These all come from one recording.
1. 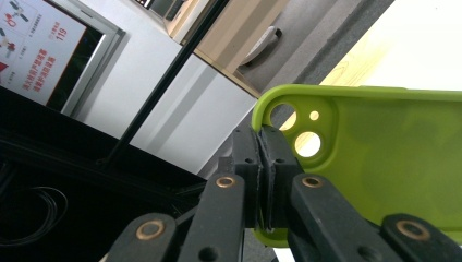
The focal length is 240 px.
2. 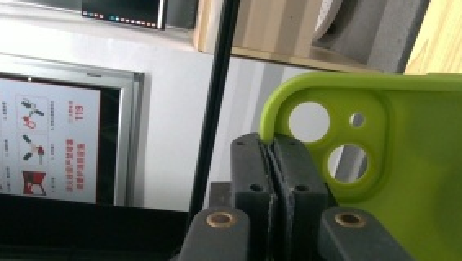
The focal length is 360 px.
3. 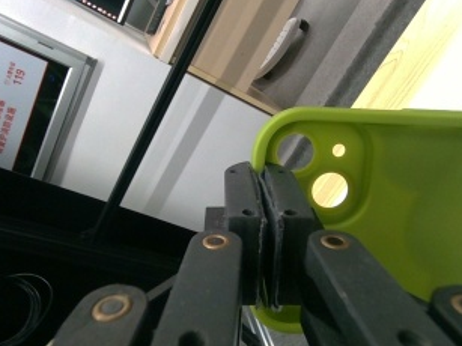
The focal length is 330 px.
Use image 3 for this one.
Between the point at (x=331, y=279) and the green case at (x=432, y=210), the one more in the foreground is the point at (x=331, y=279).
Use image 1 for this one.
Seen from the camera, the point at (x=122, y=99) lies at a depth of 49.7 inches.
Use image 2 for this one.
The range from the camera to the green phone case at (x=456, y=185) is 3.7 inches.
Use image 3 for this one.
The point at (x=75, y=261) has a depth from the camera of 45.0 inches.
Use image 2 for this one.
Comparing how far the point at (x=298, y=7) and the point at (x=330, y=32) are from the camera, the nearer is the point at (x=298, y=7).
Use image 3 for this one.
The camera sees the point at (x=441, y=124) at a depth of 3.5 inches.
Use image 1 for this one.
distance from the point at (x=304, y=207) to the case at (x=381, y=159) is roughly 2.3 inches
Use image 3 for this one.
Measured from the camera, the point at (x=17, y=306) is 40.9 inches away.
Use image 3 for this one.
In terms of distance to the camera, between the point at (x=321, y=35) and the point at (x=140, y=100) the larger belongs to the point at (x=321, y=35).
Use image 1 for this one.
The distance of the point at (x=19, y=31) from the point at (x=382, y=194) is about 54.4 inches.
